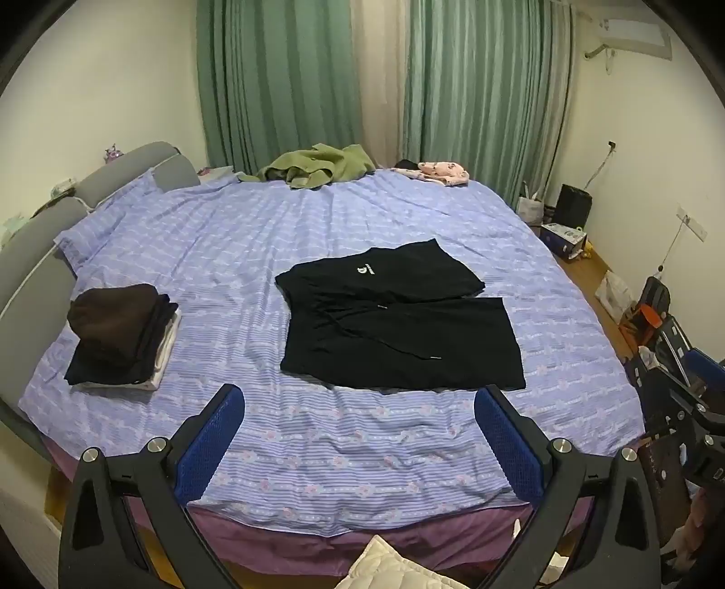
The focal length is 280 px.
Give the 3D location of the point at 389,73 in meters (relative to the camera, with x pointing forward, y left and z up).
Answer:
(1.607, -0.233, 1.842)

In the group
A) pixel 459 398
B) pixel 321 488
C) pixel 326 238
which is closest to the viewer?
pixel 321 488

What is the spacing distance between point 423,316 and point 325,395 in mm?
283

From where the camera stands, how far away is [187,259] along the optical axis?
814mm

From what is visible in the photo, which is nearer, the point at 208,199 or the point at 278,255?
the point at 278,255

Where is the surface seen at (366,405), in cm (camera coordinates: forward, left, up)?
(48.0, -1.3, -17.6)

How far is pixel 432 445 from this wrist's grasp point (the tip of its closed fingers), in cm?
38.1

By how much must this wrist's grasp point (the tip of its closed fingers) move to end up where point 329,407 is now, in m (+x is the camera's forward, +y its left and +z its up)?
(0.349, 0.053, -0.146)

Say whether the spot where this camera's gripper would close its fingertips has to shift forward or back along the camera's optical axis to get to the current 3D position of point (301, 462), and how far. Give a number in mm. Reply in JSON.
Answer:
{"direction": "forward", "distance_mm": 277}

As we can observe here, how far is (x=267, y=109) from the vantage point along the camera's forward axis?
1.792 metres

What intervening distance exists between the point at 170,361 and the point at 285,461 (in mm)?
378

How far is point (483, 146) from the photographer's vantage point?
1.975 metres

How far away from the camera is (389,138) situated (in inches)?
78.77

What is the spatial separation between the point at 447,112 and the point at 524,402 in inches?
88.64

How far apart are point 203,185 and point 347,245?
1020mm

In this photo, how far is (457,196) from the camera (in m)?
1.247

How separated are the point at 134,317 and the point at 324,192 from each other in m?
0.968

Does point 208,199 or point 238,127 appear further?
point 238,127

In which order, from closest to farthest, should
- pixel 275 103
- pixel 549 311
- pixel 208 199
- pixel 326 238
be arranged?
pixel 549 311, pixel 326 238, pixel 208 199, pixel 275 103

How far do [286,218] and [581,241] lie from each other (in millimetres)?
2322

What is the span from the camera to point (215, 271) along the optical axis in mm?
758

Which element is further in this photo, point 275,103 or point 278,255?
point 275,103

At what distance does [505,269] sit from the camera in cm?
80.4

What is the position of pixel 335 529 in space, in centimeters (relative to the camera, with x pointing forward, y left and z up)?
(33.8, 3.8, -35.2)

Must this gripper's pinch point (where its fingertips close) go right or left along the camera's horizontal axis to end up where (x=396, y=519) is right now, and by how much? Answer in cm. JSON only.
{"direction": "right", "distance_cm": 6.0}

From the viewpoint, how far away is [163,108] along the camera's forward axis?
1309 millimetres

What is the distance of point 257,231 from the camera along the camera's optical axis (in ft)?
3.028
